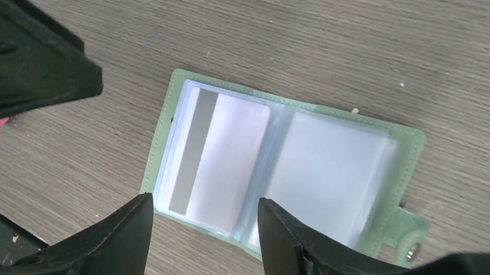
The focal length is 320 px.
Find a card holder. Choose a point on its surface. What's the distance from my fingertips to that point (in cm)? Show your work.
Where the fingertips would meet: pixel (201, 205), depth ≈ 14.9 cm
Card holder: pixel (249, 145), depth ≈ 20.3 cm
Forward = object depth - fingertip depth = 20.3 - 14.9 = 5.4 cm
Right of the fingertips ≈ 2.9 cm
Down from the fingertips ≈ -3.2 cm
Straight-line distance = √(forward² + right² + down²) = √(5.4² + 2.9² + (-3.2)²) = 6.9 cm
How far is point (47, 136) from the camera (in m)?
0.27
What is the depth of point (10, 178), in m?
0.28
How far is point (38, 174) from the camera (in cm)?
27.3
